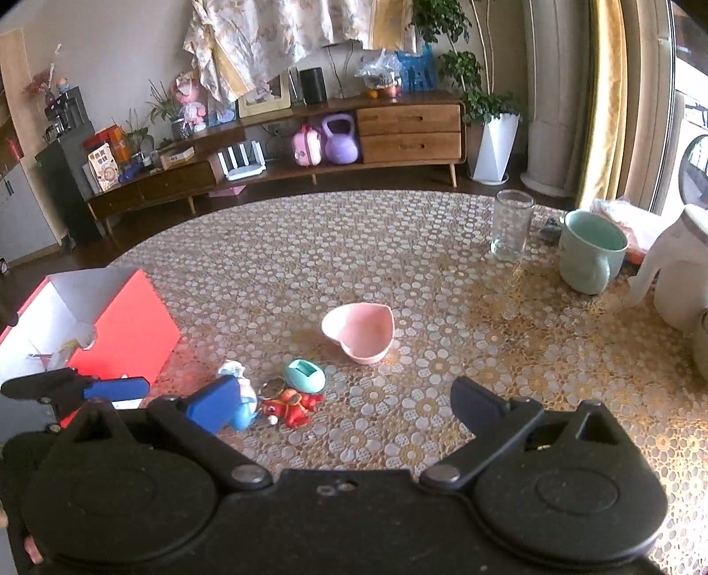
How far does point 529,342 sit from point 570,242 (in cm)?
12.4

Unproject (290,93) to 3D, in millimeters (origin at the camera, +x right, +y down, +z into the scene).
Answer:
(-327, -1169, 1565)

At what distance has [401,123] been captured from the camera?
54.67 inches

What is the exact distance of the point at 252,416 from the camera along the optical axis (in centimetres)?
26.4

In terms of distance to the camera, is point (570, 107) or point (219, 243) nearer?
point (219, 243)

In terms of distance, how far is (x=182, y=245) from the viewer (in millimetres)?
554

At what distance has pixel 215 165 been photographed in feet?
5.403

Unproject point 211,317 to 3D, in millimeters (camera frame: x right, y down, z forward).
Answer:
(-171, 20, 390)

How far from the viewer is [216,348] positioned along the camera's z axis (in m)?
0.350

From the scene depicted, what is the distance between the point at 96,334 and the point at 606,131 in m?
1.717

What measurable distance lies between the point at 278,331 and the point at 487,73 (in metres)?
1.656

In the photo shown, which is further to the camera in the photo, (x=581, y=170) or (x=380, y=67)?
(x=380, y=67)

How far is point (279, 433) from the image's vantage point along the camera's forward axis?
0.866ft

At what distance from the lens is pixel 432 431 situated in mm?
246

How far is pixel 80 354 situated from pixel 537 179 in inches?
74.43

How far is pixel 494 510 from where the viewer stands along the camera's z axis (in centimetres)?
4.3

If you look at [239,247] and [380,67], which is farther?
[380,67]

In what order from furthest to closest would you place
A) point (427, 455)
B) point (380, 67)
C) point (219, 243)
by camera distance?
point (380, 67) > point (219, 243) > point (427, 455)

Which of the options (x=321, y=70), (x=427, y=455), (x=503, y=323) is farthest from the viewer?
(x=321, y=70)

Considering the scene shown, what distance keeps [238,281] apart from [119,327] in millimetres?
190

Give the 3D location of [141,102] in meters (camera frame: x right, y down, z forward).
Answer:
(-1.396, -1.343, 1.597)

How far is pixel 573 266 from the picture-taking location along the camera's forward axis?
12.14 inches

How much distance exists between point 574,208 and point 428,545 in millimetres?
1733
